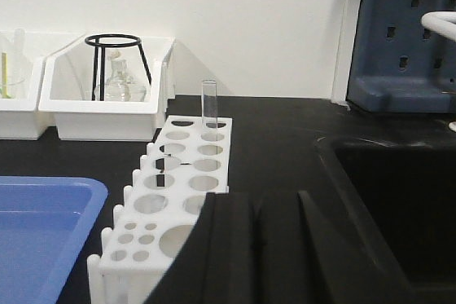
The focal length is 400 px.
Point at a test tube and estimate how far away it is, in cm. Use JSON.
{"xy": [208, 99], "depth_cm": 38.3}
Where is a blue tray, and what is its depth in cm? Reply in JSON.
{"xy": [46, 216], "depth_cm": 41.2}
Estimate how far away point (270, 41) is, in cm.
76.9
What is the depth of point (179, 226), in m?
0.265
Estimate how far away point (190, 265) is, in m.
0.081
